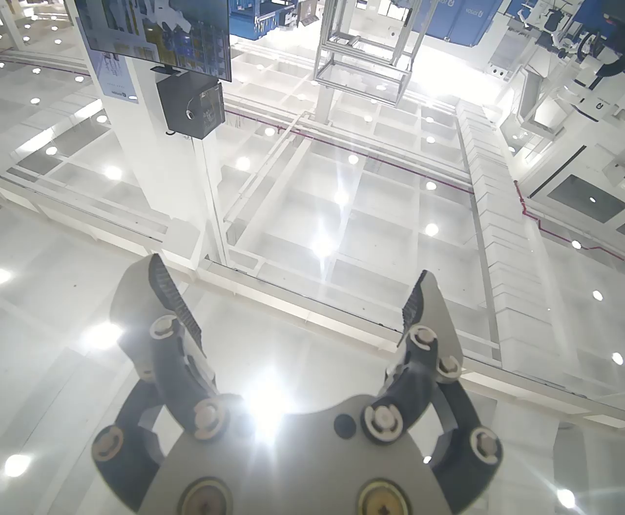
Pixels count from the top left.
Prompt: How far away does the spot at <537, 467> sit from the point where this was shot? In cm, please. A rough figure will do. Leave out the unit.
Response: 214

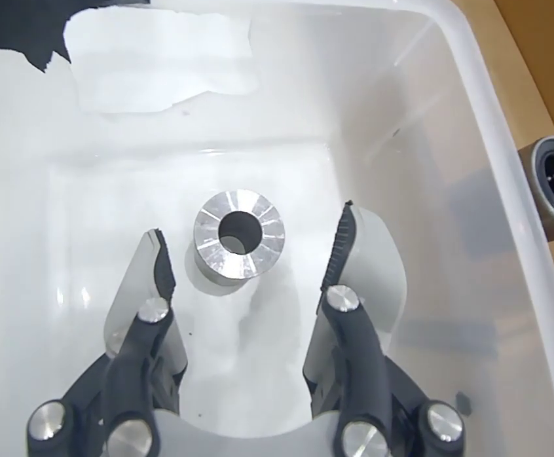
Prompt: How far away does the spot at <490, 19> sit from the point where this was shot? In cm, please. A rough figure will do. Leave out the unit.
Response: 28

